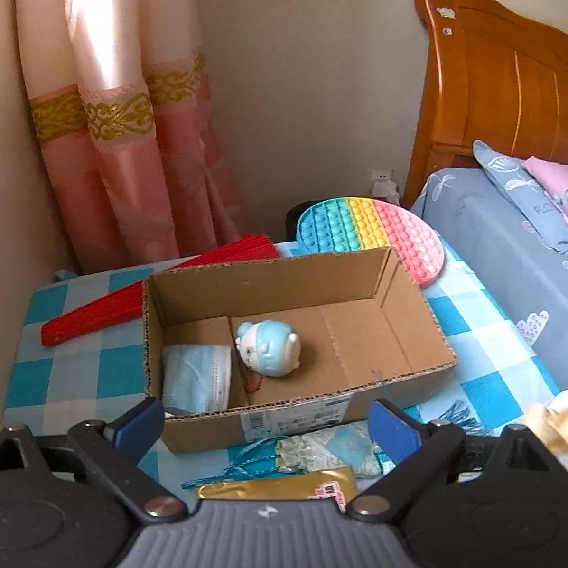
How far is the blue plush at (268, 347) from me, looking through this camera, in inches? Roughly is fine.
The depth is 11 inches.

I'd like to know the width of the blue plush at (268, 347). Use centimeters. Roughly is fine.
Somewhere near 5 centimeters.

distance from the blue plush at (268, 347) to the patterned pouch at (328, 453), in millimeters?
~91 millimeters

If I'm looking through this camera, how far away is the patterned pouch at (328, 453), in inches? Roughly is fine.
It's roughly 9 inches from the lens.

